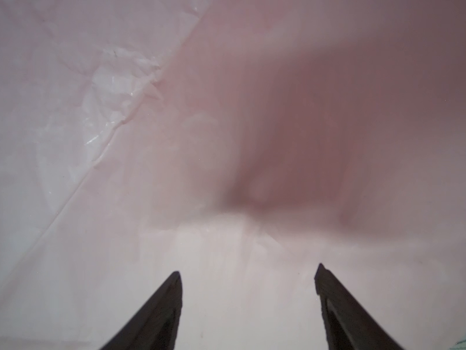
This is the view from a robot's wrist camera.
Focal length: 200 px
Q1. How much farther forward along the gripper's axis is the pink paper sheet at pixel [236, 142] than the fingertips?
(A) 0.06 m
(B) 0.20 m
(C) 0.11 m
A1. A

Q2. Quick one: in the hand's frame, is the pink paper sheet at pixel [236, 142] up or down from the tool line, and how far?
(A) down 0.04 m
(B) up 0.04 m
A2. B

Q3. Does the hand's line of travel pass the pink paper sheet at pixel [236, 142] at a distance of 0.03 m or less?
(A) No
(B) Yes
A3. A

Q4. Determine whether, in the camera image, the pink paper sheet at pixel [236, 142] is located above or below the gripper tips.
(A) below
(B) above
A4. B

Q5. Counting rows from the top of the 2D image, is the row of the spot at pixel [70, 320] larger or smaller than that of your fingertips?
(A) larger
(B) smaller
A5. A

